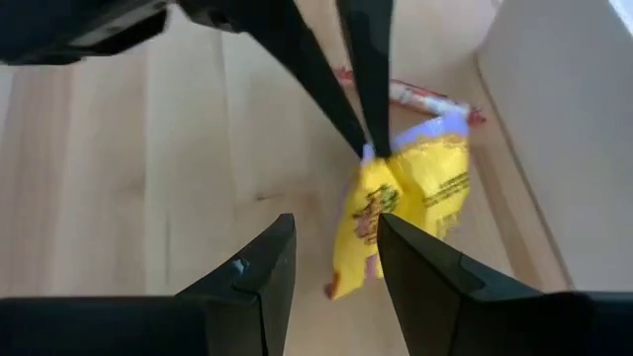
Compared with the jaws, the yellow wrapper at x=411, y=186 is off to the right.
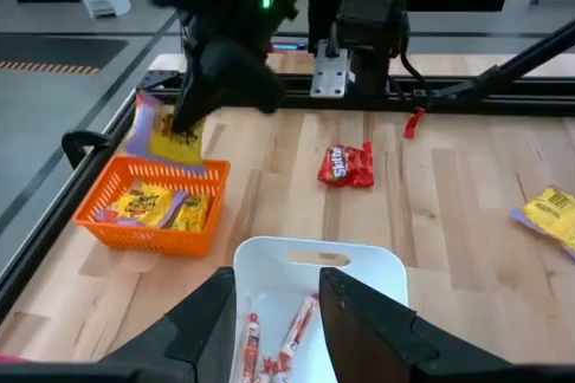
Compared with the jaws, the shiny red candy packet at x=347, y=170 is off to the right.
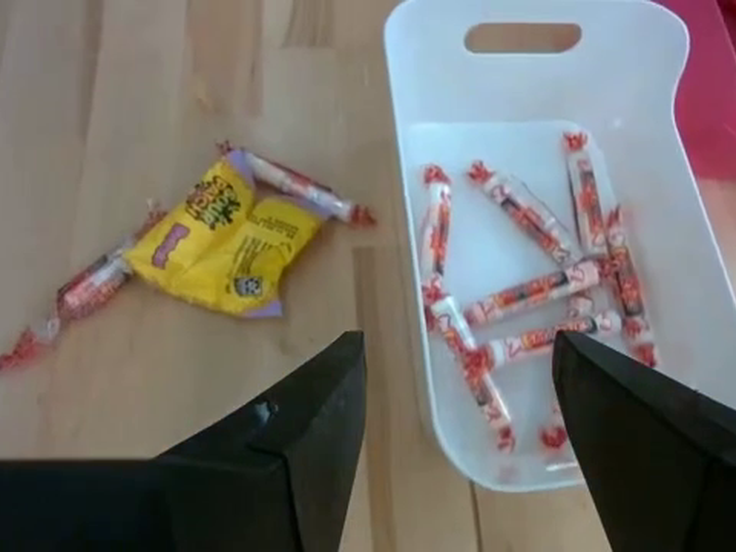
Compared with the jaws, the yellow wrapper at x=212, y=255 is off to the left.
